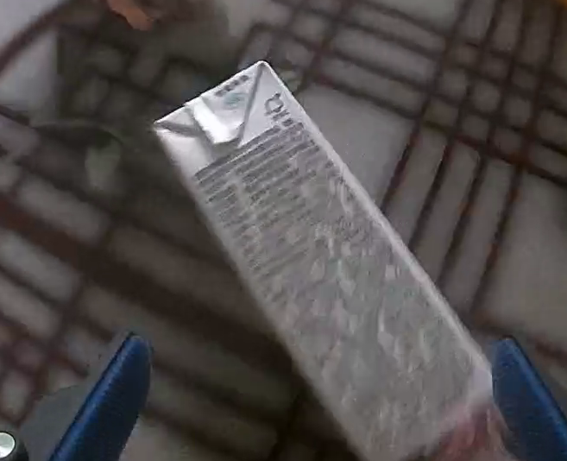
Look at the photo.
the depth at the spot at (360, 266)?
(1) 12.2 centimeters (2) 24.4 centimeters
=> (1) 12.2 centimeters
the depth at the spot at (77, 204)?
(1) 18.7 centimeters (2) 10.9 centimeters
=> (1) 18.7 centimeters
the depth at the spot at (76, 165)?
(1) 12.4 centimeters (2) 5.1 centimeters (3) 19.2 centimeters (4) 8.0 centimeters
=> (3) 19.2 centimeters
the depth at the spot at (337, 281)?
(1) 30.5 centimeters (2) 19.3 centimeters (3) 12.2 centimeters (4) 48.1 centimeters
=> (3) 12.2 centimeters
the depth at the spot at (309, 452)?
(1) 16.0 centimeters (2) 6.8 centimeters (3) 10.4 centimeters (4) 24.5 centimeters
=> (1) 16.0 centimeters
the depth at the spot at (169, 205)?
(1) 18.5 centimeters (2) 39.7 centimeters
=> (1) 18.5 centimeters
